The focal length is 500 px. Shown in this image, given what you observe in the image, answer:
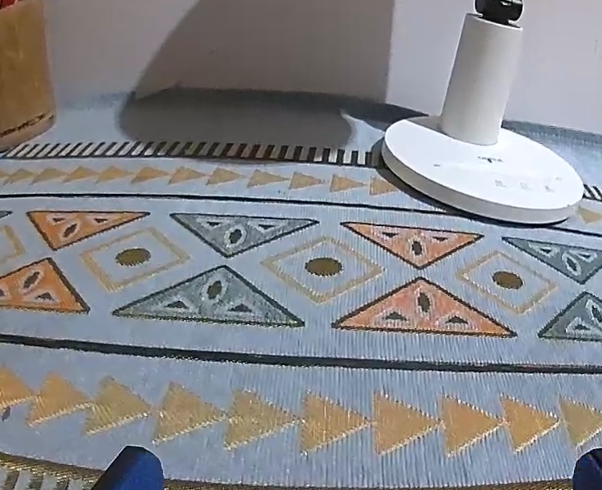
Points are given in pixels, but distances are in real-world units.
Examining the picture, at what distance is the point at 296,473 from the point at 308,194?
7.55 inches

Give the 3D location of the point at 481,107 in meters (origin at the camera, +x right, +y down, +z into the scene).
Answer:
(0.135, -0.109, 0.352)

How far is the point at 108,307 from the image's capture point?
21.5cm

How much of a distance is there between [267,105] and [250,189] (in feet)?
0.488

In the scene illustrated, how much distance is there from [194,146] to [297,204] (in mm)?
115

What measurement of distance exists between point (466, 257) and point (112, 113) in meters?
0.335

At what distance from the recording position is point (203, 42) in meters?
0.415

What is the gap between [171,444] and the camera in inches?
6.24

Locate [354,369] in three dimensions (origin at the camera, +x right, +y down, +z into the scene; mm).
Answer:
(21, 50, 192)

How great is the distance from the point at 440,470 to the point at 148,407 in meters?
0.109

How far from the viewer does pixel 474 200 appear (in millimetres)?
293

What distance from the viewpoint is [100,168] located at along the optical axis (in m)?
0.333

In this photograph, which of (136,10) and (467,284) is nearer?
(467,284)

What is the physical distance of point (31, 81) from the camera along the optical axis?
36.3 centimetres

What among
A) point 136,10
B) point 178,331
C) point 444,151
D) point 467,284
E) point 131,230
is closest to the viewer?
point 178,331

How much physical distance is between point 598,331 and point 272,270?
170 mm

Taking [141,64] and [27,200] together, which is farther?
[141,64]

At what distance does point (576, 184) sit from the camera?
32.8 cm

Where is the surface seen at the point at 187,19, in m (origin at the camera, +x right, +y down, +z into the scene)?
(-0.105, -0.202, 0.403)

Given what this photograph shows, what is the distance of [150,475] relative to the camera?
0.099 meters

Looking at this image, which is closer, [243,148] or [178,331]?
[178,331]

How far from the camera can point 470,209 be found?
0.976 feet

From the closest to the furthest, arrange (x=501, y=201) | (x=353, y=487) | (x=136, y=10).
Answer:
(x=353, y=487), (x=501, y=201), (x=136, y=10)
